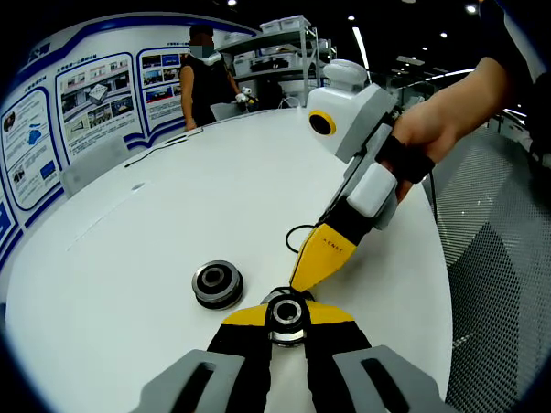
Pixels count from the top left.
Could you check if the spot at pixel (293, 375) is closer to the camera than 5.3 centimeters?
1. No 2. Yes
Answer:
1
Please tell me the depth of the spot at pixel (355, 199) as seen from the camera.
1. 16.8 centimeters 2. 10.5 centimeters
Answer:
2
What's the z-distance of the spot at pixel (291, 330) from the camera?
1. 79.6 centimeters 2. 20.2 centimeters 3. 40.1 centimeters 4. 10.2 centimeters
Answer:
4
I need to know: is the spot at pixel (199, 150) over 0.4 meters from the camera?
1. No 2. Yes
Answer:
2
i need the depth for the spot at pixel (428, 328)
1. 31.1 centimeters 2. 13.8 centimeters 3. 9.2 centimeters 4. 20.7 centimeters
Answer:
3
